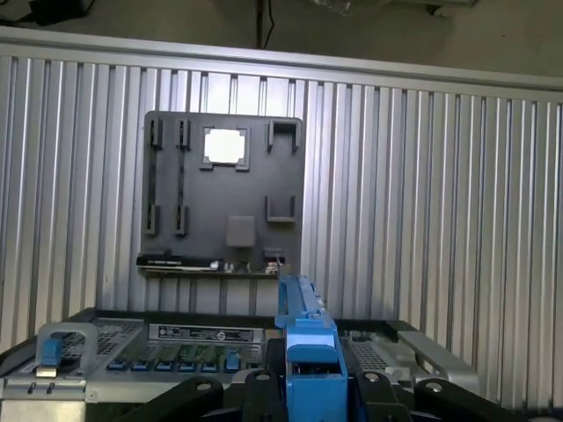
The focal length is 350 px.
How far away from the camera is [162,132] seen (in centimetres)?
44.5

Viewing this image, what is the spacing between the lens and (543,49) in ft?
4.708

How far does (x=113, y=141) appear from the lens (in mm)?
445

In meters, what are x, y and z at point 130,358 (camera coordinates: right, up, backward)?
(-0.146, -0.139, -0.333)

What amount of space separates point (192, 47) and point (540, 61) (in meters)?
1.602

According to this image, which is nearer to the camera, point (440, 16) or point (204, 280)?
point (204, 280)

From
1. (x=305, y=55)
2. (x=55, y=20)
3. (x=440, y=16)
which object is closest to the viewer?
(x=305, y=55)

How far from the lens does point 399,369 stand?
1.062ft

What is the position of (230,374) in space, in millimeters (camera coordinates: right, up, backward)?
(-45, -143, -307)

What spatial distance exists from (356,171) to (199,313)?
11.11 inches

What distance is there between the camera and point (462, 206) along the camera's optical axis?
0.488 m

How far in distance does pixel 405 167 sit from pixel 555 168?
233mm

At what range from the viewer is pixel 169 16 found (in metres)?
1.293

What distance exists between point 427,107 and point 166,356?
458 mm

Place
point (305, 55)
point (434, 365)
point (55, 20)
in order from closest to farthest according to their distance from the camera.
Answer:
point (434, 365), point (305, 55), point (55, 20)

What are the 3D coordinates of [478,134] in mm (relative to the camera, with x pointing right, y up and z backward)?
(284, 117, -495)

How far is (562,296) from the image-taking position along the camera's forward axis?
0.497 m

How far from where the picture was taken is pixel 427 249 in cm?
48.3

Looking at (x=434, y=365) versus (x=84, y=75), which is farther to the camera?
(x=84, y=75)

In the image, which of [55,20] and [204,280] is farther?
[55,20]

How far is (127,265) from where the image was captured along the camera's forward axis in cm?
44.4

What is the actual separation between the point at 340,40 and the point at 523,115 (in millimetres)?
1011

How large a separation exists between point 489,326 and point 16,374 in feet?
1.815
